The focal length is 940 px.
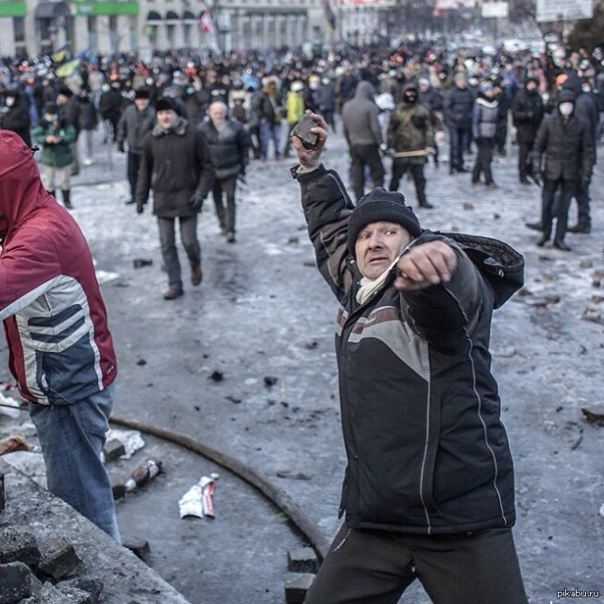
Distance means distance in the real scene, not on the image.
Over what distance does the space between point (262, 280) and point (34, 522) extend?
6165 millimetres

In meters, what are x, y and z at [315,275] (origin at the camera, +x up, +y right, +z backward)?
(0.29, 0.15, -10.19)

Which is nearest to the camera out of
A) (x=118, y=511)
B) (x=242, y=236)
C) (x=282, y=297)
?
(x=118, y=511)

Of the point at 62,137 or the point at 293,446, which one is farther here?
the point at 62,137

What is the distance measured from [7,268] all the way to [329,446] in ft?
9.99

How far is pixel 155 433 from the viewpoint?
6.25m

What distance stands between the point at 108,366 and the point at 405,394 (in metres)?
1.67

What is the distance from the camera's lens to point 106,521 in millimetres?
4285

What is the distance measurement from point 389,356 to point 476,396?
0.29 m

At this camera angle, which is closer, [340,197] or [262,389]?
[340,197]

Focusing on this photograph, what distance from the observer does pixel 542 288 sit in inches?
374

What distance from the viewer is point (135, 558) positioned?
12.8ft

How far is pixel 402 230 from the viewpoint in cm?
309

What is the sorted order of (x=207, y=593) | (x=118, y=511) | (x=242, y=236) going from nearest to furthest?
1. (x=207, y=593)
2. (x=118, y=511)
3. (x=242, y=236)

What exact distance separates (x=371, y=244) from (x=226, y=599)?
219cm

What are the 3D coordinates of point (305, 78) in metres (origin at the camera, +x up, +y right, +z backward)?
(6.03, 0.09, -25.33)

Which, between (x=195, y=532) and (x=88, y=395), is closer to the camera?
(x=88, y=395)

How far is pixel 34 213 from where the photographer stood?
12.4 feet

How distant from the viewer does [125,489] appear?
5469 mm

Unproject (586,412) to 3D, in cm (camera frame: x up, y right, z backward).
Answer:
(-74, 190, -627)

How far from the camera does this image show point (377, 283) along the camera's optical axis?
9.91ft

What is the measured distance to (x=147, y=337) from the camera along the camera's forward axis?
8.35 meters

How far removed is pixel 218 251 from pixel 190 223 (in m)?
1.97
